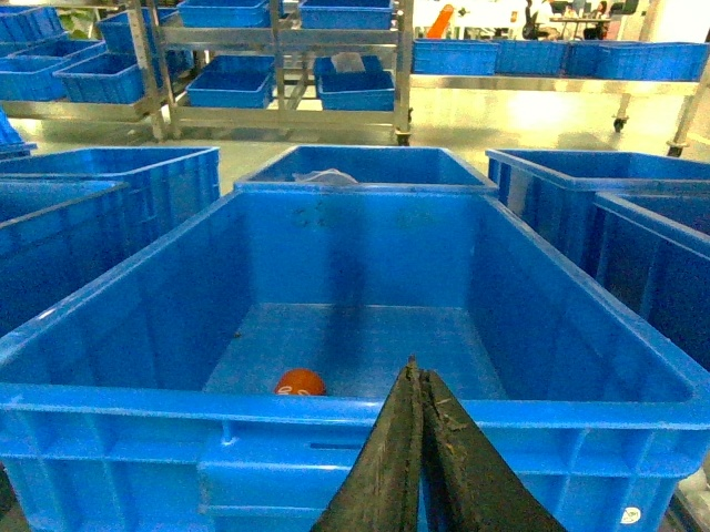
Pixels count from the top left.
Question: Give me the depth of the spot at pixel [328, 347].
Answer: 0.517 metres, roughly.

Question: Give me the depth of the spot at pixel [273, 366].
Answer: 0.479 metres, roughly.

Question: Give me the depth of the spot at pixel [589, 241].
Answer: 0.592 metres, roughly.

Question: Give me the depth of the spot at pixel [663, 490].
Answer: 0.191 metres, roughly.

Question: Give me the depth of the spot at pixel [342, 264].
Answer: 0.587 metres, roughly.

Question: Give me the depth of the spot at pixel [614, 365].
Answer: 0.243 metres, roughly.

